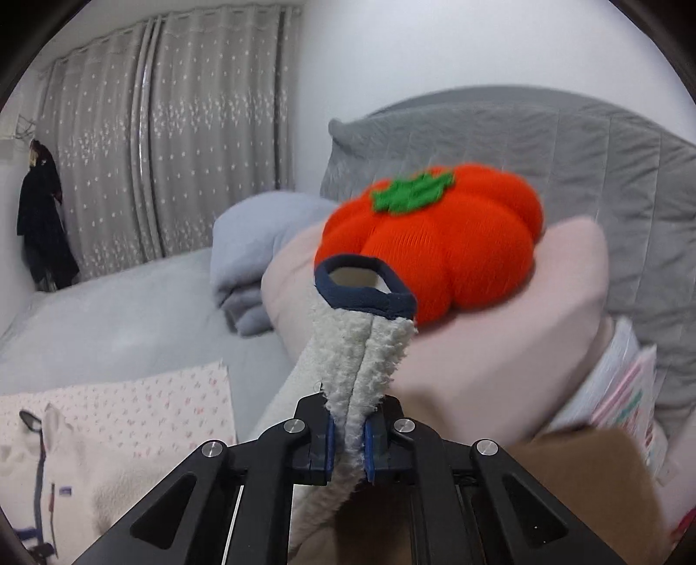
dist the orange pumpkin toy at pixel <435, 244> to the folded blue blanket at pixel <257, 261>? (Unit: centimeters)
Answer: 44 centimetres
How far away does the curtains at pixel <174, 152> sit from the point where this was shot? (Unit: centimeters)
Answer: 149 centimetres
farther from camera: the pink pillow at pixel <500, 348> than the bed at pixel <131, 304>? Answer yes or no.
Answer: No
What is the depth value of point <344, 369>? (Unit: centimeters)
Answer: 9 centimetres
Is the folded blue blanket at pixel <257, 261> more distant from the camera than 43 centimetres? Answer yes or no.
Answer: Yes
